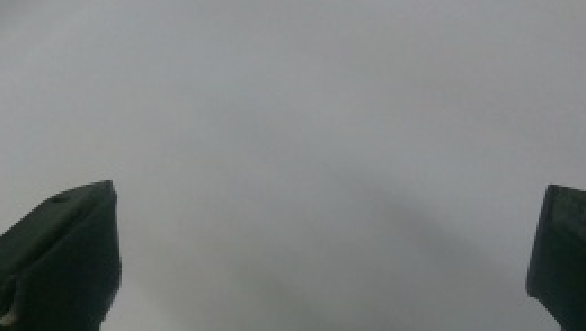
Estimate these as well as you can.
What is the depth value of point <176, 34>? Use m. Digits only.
0.288

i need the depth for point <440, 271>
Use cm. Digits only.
20.9

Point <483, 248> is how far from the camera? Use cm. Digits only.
21.4

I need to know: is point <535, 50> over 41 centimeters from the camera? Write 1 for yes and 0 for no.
0

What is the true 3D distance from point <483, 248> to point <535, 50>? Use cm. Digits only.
12.4

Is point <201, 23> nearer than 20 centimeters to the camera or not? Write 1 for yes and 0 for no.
0

